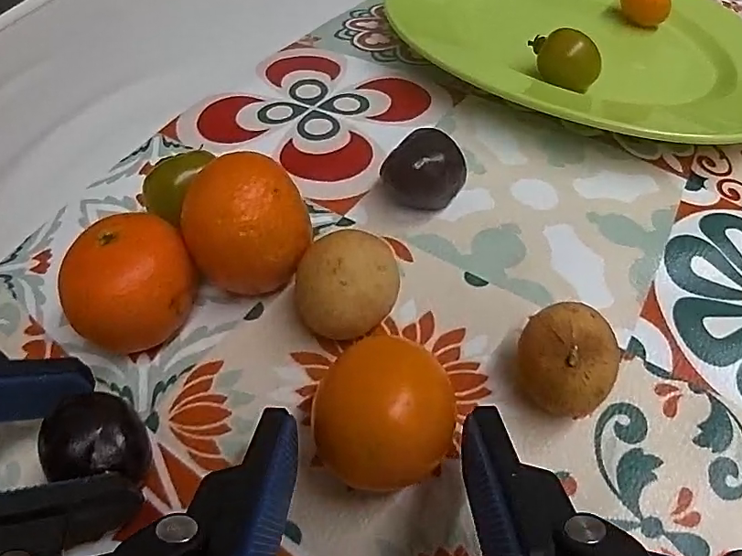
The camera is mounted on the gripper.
The real width of the smooth orange fruit is roughly 32 millimeters.
The smooth orange fruit has a depth from the camera of 112 millimeters.
